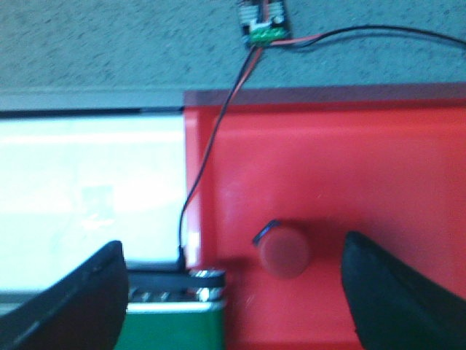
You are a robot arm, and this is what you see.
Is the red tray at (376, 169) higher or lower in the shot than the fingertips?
higher

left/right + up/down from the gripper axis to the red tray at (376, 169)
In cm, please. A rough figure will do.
right: 13 cm; down: 5 cm

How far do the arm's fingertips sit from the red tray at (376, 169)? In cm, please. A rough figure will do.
25 cm

